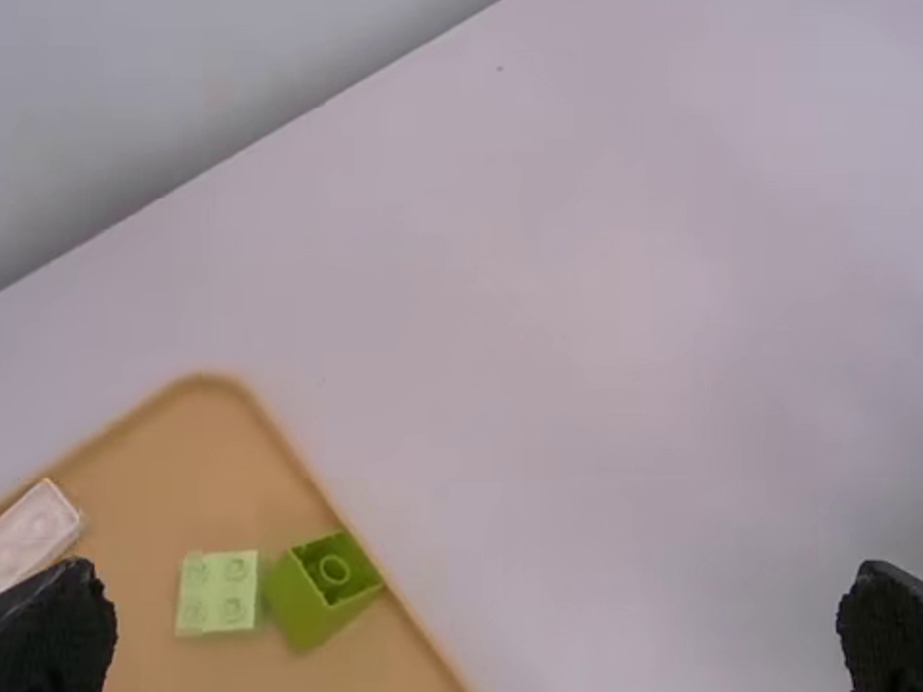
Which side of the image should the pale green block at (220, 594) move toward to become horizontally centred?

right

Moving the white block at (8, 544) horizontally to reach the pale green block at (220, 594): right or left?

right

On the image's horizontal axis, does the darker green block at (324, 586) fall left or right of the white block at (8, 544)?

right

